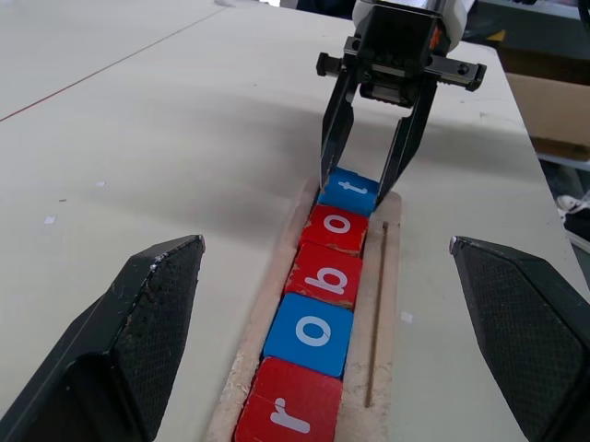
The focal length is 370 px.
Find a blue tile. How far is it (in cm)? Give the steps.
Pixel: (310, 331)
Edge pixels: (272, 323), (348, 344)
Size in the image = sqrt((348 - 272)^2 + (344 - 323)^2) = 79 px
True size ≈ 3.2 cm
Distance from the camera = focal length * true size / size in the image = 370 * 3.2 / 79 = 15.0 cm
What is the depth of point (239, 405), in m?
0.129
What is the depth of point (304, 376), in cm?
13.5
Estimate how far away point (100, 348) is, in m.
0.056
